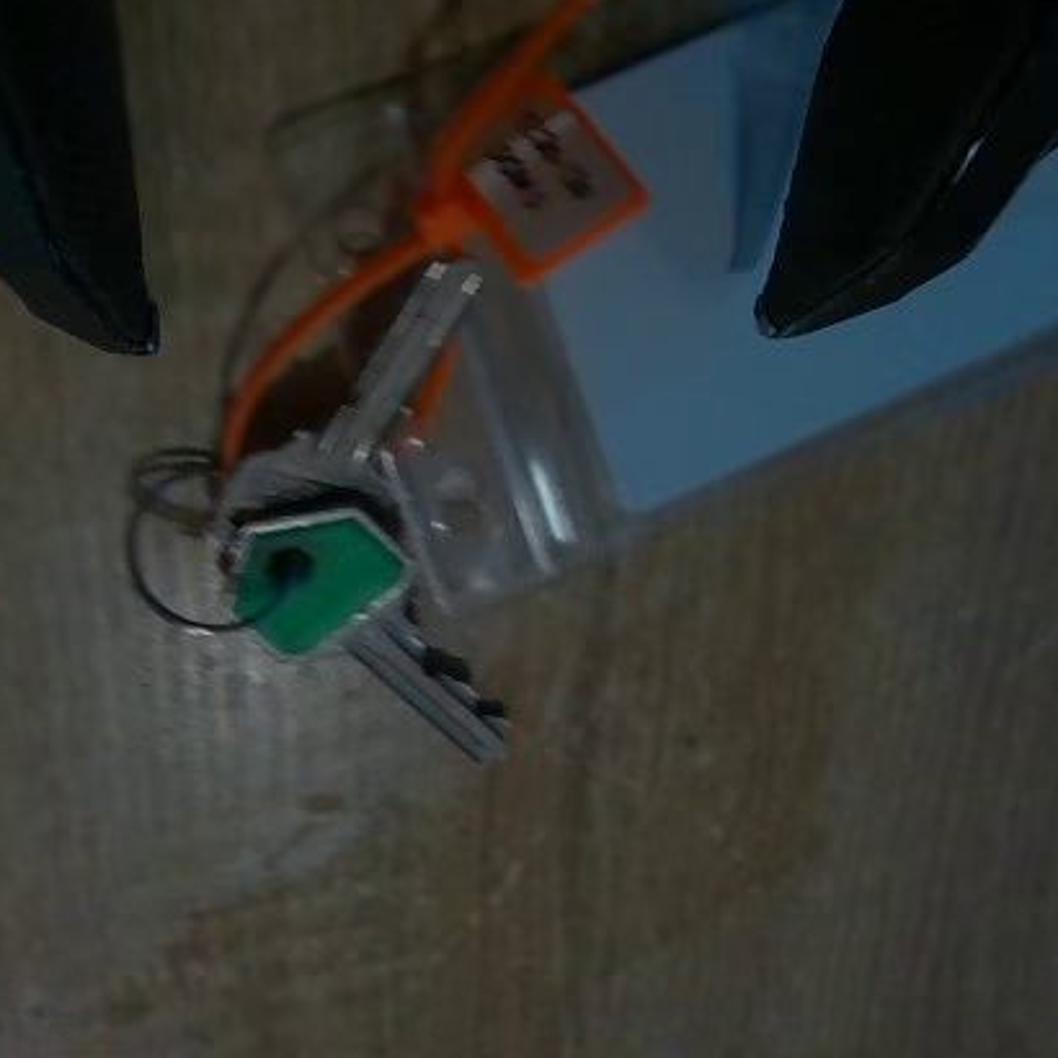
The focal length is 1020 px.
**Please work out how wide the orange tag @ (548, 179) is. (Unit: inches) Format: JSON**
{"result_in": 0.7}

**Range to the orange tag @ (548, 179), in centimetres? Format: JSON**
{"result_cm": 11.1}

